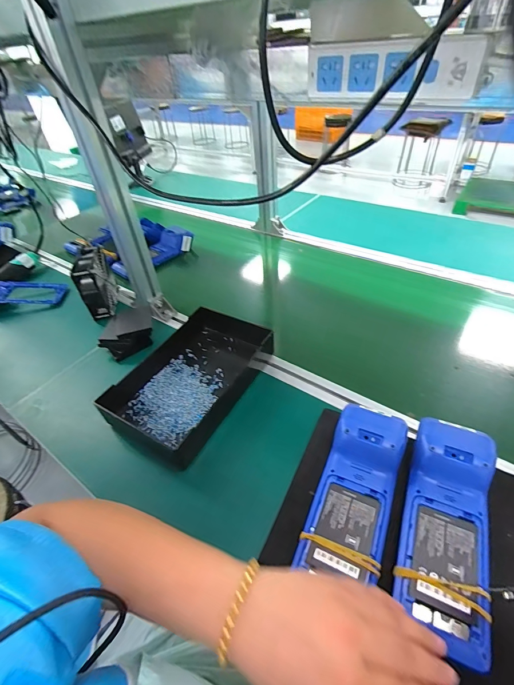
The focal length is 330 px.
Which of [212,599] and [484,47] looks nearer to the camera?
[212,599]

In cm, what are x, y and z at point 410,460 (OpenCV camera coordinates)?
(18.8, 14.4, 41.0)

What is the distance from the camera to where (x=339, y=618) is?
24.1 centimetres

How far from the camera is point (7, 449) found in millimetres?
1207

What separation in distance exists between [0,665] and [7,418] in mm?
1361

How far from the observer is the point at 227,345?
0.618 meters

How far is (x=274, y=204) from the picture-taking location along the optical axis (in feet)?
3.042

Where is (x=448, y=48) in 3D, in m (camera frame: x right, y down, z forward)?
(0.191, -0.294, 0.333)

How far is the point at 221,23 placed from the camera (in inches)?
18.08

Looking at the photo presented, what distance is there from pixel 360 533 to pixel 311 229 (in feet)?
2.900

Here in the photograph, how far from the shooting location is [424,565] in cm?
32.9

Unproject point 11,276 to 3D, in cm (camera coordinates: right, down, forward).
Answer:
(-62.2, -16.7, 84.5)

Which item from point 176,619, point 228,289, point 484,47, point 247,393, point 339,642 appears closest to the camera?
point 339,642

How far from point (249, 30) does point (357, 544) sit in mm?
684

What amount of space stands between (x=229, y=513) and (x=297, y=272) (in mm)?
837

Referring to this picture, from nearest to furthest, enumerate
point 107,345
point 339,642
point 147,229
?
point 339,642
point 107,345
point 147,229

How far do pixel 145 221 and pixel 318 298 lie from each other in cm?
61.4

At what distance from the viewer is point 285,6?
1.435ft

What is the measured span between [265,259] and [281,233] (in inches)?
4.40

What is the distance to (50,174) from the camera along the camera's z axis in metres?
1.586

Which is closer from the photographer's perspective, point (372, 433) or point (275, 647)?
point (275, 647)

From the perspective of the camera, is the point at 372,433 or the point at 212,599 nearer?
the point at 212,599

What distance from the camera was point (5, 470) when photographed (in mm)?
1189
